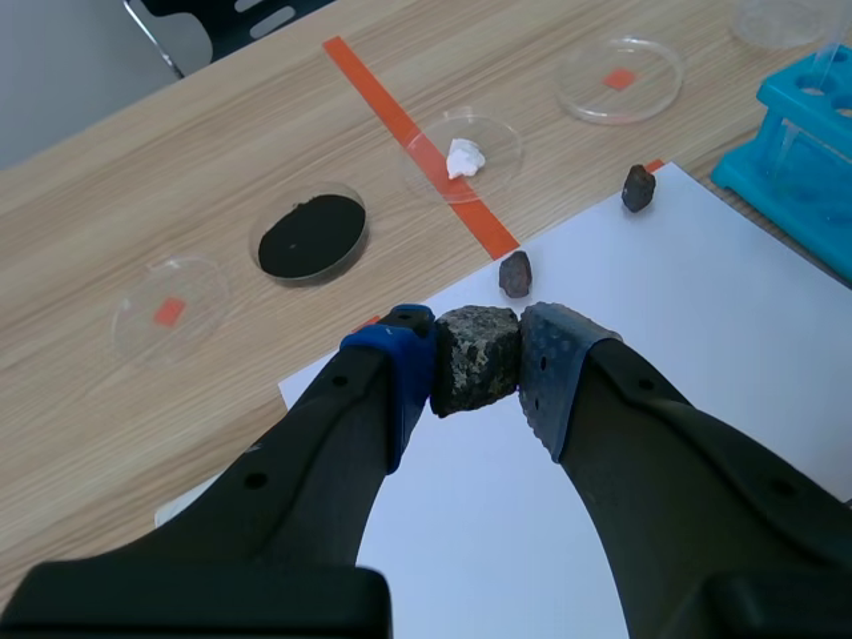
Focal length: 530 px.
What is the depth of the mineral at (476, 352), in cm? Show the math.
Actual size: about 2.9 cm
Opposite edges: (473, 408), (480, 306)
Size in pixels = sqrt((480 - 473)^2 + (408 - 306)^2) = 102 px
Depth = focal length * actual size / size in pixels = 530 * 2.9 / 102 = 15.1 cm
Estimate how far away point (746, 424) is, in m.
0.258
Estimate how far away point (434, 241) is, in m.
0.359
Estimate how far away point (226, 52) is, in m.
1.089
